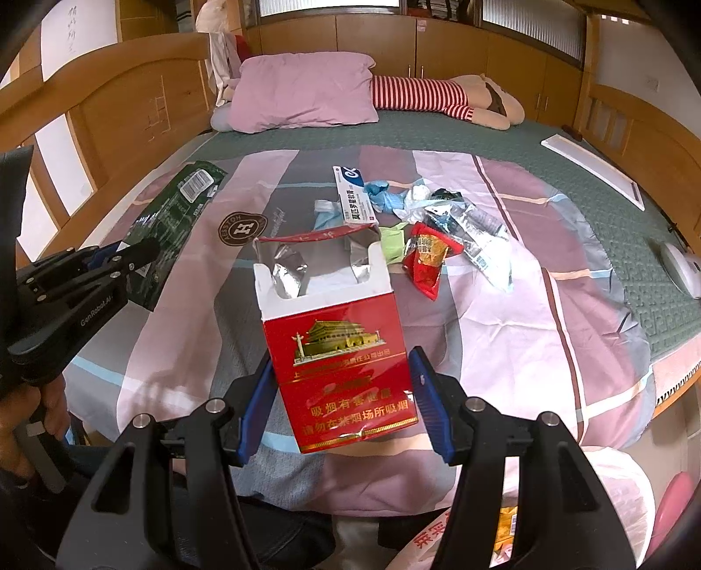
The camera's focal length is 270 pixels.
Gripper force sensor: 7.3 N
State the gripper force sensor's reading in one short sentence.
The gripper force sensor reads 7.3 N.
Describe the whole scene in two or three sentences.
A black gripper with blue pads holds an open red and white cigarette pack in front of a bed with a striped, multicoloured sheet and a green cover. Several wrappers and empty packets lie on the bed, with a pink pillow and a red-and-white striped item near the wooden cabinets at the back. At the left, a hand holds another black gripper with a dark green packet in its jaws.
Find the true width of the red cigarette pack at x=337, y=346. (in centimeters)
5.4 cm
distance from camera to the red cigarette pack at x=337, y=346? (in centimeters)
10.3 cm
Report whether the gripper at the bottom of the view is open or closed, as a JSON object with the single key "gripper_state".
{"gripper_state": "closed"}
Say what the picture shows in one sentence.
The picture shows a gripper holding an open red cigarette pack over a bed scattered with wrappers, while a second gripper on the left holds a dark green packet.
